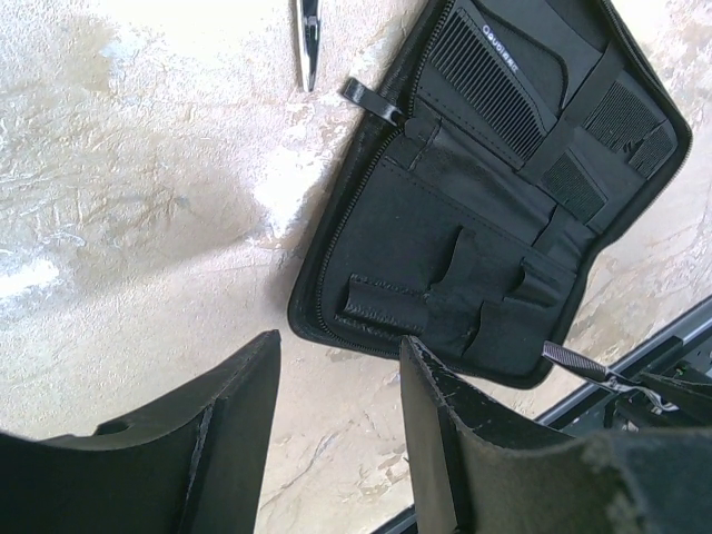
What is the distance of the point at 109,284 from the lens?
0.560 ft

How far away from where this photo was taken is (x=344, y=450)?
280 mm

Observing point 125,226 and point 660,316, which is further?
point 660,316

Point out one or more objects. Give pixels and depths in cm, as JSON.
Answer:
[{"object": "case", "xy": [467, 234], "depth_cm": 24.4}, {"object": "black comb", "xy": [490, 69], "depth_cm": 20.3}]

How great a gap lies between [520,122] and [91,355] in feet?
0.748

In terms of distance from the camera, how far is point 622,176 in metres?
0.282

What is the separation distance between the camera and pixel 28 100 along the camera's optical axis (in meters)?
0.137

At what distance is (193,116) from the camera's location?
162 mm

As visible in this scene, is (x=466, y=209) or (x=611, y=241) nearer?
(x=466, y=209)

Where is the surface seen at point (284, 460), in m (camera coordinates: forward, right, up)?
(0.257, -0.047, -0.113)

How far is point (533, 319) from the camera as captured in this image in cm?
30.3

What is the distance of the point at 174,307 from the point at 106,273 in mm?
31

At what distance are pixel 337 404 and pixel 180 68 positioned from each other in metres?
0.193

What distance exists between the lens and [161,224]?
17.2 centimetres

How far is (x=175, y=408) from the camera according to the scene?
83 millimetres

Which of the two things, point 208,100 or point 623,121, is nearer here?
point 208,100

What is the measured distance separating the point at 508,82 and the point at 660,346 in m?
0.404

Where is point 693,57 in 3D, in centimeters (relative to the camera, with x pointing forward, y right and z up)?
(29.6, 22.8, 14.7)
